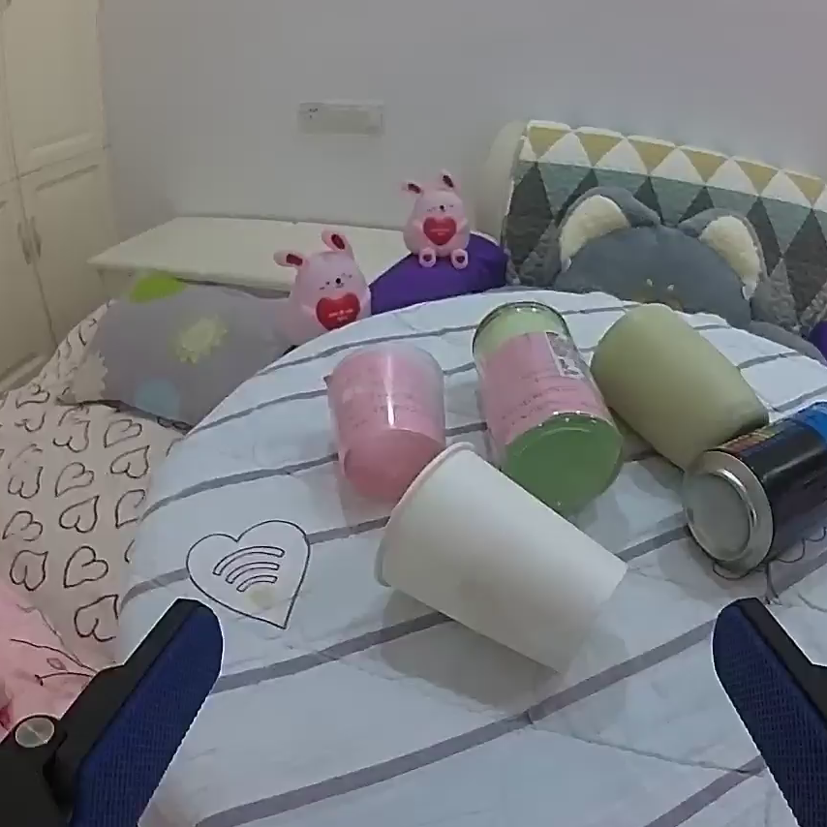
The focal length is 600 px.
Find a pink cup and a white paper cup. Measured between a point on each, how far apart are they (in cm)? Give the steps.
Pink cup: at (382, 391), depth ≈ 30.8 cm
White paper cup: at (468, 544), depth ≈ 22.2 cm
Offset in the image plane ≈ 7.7 cm
Depth offset = 30.8 - 22.2 = 8.6 cm
Total distance = √(offset in the image plane² + depth offset²) = √(7.7² + 8.6²) = 11.5 cm
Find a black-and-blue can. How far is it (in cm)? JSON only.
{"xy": [758, 491], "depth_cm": 25.3}
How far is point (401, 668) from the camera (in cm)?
23.3
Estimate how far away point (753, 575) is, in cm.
28.0
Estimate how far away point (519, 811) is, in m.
0.18
